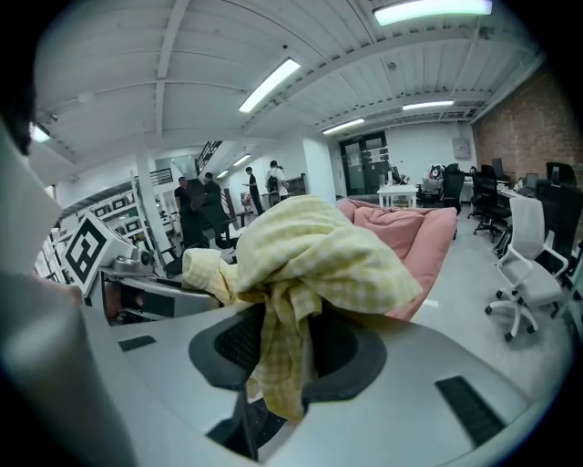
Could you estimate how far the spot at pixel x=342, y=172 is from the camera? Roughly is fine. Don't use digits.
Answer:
seventeen feet
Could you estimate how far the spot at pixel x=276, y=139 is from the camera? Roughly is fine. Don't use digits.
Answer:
thirteen feet
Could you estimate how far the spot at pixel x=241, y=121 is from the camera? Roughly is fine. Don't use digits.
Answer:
nine feet
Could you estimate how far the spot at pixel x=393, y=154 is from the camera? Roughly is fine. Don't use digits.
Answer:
thirteen feet
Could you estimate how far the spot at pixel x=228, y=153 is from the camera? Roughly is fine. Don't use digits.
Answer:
fourteen feet
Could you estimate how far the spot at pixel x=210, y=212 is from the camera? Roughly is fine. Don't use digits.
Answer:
six feet
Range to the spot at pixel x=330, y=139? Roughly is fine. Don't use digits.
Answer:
fifteen feet
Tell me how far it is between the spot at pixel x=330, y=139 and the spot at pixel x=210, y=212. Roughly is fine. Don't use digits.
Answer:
sixteen feet
